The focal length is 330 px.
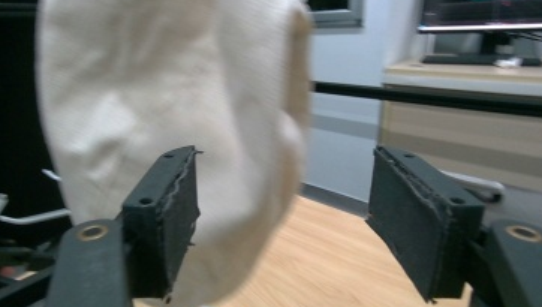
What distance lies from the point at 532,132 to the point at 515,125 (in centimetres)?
5.2

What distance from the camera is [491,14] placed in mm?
1376

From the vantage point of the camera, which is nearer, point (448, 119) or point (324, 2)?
point (448, 119)

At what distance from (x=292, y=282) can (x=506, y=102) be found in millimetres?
811

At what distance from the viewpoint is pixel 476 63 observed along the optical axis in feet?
4.466

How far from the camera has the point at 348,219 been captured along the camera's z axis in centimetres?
60.1

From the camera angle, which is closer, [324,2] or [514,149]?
[514,149]

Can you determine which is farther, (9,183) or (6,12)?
(9,183)

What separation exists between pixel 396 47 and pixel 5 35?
4.788 ft

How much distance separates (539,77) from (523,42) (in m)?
0.568

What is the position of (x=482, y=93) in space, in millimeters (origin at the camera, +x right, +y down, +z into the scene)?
(732, -208, 1149)

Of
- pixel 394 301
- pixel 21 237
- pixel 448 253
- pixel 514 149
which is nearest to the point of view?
pixel 448 253

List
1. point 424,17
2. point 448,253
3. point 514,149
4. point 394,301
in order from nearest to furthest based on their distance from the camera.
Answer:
point 448,253 < point 394,301 < point 514,149 < point 424,17

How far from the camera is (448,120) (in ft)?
4.272

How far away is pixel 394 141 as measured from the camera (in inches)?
57.70

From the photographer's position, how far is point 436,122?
1.331 meters

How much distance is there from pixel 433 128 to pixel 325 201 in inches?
23.87

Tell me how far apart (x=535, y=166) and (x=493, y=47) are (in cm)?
61.0

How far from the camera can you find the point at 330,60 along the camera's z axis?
1522mm

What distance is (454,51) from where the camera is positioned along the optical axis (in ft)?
5.537

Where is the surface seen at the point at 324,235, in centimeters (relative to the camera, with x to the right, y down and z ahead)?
(8.9, 13.9, 55.5)

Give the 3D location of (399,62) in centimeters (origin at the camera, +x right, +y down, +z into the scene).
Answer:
(57.6, -41.3, 148.3)

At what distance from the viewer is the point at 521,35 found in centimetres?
145.5
